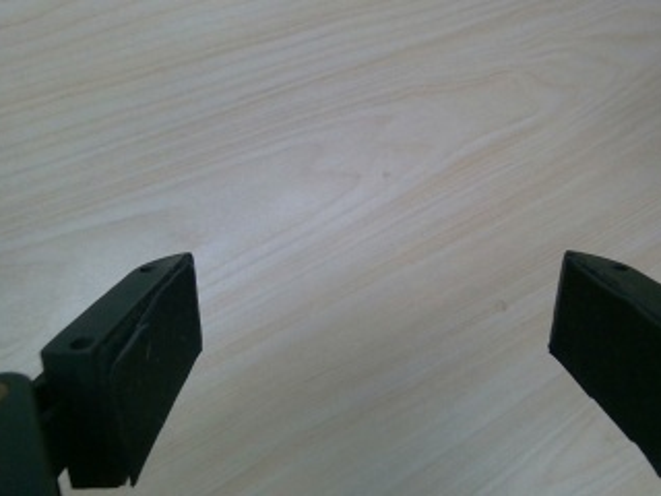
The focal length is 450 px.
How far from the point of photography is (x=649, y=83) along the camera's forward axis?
0.26m

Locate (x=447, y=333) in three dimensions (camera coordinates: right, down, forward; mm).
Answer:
(54, 40, 208)

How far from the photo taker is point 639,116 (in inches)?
10.06

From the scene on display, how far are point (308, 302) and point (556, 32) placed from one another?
0.693 feet

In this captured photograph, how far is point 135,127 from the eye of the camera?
0.20m

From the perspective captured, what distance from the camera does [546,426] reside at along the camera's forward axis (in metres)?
0.21

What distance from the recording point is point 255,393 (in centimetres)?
18.7

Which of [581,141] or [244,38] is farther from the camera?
[581,141]

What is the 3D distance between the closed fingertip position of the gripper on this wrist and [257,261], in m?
0.09

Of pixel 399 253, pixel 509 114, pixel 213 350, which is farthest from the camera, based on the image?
pixel 509 114

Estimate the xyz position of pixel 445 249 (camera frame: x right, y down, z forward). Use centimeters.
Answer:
(5.5, 0.0, 21.6)

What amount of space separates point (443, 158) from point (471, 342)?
0.299 ft

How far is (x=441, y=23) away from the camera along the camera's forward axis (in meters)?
0.24

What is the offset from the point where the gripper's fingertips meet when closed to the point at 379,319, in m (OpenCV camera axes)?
(0.012, 0.025, 0.090)

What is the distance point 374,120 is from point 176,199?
0.332 feet

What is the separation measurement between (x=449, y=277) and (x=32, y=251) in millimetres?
180

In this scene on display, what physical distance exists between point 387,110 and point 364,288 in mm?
90

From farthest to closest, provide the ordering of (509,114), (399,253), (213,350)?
(509,114) > (399,253) > (213,350)

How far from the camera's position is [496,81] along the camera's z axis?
0.24m

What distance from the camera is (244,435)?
183 millimetres

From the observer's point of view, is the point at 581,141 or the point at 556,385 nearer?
the point at 556,385

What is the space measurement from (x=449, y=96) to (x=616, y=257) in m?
0.12

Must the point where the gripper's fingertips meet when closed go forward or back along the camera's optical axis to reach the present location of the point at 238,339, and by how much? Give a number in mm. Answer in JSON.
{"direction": "forward", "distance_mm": 76}

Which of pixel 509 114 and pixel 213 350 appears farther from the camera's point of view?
pixel 509 114

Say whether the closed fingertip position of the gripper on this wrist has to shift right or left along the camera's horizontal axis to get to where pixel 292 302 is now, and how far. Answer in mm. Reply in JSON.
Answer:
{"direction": "left", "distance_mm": 27}

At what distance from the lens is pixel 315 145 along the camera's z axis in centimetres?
21.2

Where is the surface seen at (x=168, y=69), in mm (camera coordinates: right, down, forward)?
(-74, -81, 204)
